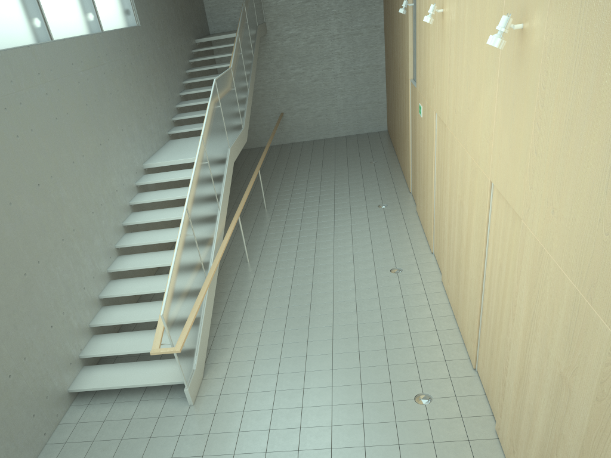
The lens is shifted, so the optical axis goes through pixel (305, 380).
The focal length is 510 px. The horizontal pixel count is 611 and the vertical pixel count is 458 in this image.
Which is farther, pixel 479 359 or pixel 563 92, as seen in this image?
pixel 479 359

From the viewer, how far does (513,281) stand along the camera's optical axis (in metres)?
4.00

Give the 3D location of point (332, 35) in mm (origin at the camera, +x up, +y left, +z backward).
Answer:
(9352, -719, -13726)

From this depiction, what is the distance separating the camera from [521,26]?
328 centimetres

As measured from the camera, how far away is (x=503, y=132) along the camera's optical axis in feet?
12.7

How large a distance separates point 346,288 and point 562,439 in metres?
4.78

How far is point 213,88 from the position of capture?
25.3 ft

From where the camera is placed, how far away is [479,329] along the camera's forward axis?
17.2ft

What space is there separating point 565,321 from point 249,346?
13.9 ft

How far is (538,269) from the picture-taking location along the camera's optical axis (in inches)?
131

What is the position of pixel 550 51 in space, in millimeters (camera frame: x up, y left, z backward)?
(1870, -1391, -2880)

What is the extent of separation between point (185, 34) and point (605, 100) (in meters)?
12.2

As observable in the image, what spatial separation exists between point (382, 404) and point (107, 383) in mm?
3236

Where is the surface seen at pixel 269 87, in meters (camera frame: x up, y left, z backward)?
(8.41, 1.02, -14.56)

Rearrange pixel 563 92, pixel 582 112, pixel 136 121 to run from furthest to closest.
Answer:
pixel 136 121
pixel 563 92
pixel 582 112

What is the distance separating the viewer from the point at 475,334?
5363 mm

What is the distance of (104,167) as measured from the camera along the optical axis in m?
7.34

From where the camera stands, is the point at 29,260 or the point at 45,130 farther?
the point at 45,130

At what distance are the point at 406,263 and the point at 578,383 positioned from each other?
5367 millimetres

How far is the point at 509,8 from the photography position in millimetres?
3506

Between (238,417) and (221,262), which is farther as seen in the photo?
(221,262)

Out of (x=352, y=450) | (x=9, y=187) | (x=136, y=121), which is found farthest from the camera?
(x=136, y=121)

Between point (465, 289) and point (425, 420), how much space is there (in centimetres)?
167
